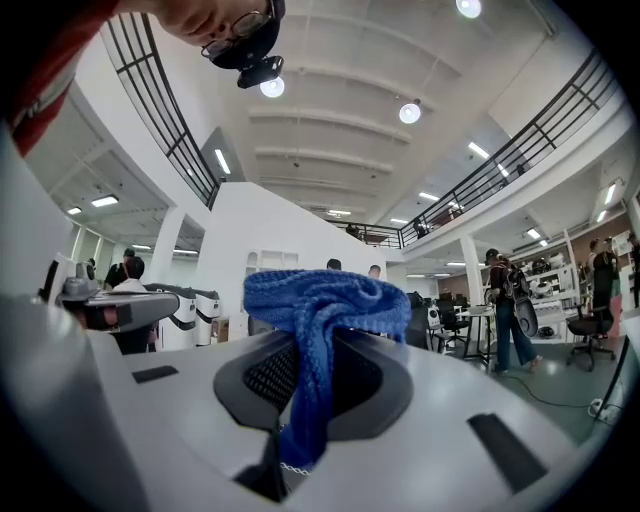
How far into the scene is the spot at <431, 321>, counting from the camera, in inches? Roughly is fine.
Close to 96 inches.
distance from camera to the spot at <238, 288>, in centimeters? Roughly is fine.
About 232 centimeters.
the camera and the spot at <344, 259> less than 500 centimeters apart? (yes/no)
Yes
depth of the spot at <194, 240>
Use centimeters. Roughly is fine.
360 centimeters or so.
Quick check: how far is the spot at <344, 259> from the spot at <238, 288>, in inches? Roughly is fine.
That's roughly 78 inches.
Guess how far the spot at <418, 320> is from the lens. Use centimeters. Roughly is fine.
I'd estimate 136 centimeters.
